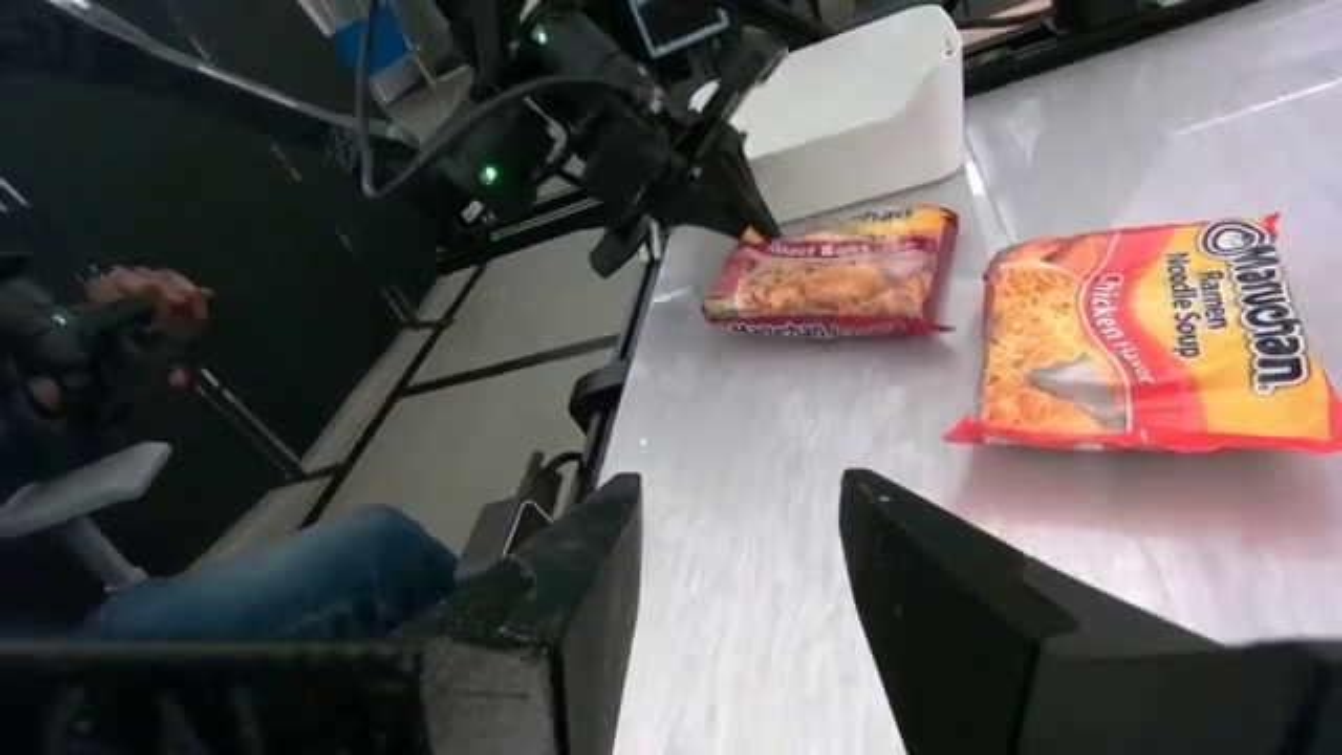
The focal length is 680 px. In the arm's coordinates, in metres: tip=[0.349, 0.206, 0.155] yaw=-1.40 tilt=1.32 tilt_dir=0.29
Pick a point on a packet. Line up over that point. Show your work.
Packet: at (829, 275)
Going straight down, the gripper lands: below the picture
Error right in the picture ~ 0.026 m
Error up in the picture ~ 0.251 m
Picture right, in the arm's axes = (cos(yaw), sin(yaw)) = (cos(-1.40), sin(-1.40)) = (0.170, -0.985)
Picture up, in the arm's axes = (-sin(yaw), cos(yaw)) = (0.985, 0.170)
Move = error right * picture right + error up * picture up = 0.026 * (0.170, -0.985) + 0.251 * (0.985, 0.170) = (0.252, 0.017) m
Target = tip + move = (0.349, 0.206) + (0.252, 0.017) = (0.601, 0.223) m
Distance to move = sqrt(0.252**2 + 0.017**2) = 0.253 m
Lined up to begin with (within 0.02 m)? 0.253 >= 0.02, so no
